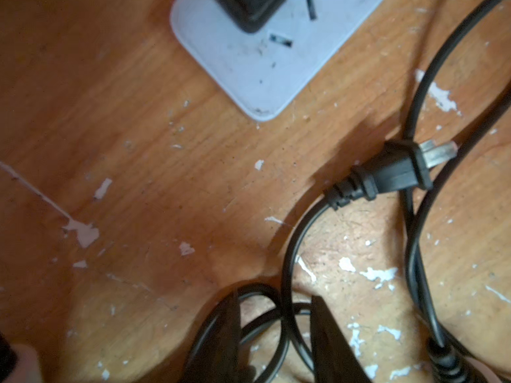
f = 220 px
A box must be placed so both the plug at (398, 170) and the white power strip are to its left in the image. Which one should it sit just beside, the white power strip or the plug?
=> the plug
If one arm comes in from the left edge of the photo and another from the right, which arm is farther from the plug, left or right?
=> left
